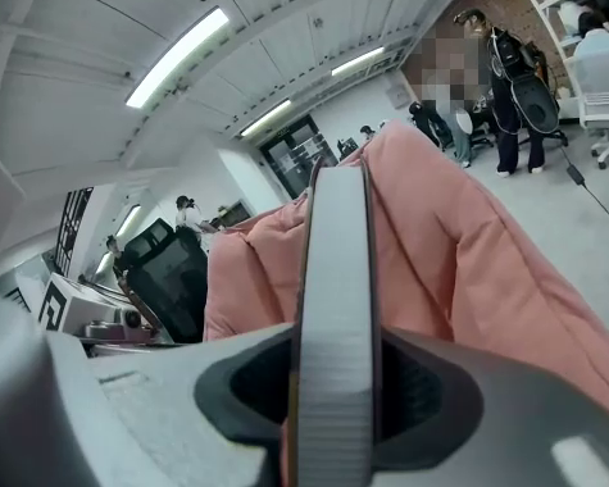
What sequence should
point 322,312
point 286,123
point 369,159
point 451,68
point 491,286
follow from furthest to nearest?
1. point 286,123
2. point 451,68
3. point 369,159
4. point 491,286
5. point 322,312

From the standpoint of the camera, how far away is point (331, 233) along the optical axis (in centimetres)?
9.1

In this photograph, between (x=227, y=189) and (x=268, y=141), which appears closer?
(x=227, y=189)

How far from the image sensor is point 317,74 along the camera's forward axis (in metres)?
3.35

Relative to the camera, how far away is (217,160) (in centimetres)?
356.6

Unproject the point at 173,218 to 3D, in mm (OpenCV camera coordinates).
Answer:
(-3028, -536, 4146)

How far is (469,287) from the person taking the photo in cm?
20.8

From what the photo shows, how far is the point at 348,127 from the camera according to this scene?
440.9 cm

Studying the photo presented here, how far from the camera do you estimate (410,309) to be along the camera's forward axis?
34.5cm

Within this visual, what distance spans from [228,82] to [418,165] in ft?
12.07

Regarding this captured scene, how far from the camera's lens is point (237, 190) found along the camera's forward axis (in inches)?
145.36

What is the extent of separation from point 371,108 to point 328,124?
1214mm

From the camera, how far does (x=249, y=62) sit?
7.592 ft

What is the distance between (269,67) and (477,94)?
3656mm

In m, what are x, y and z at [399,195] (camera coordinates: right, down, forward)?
(0.185, -0.095, 0.342)

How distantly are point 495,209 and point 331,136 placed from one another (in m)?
5.17

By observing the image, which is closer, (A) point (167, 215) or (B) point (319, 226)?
(B) point (319, 226)

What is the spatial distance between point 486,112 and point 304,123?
4.10 metres

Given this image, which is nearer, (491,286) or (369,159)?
(491,286)

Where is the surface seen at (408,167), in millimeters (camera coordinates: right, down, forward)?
(194, -146, 316)

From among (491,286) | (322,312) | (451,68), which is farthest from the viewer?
(451,68)

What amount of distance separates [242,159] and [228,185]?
0.97 m

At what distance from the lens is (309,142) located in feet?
15.36
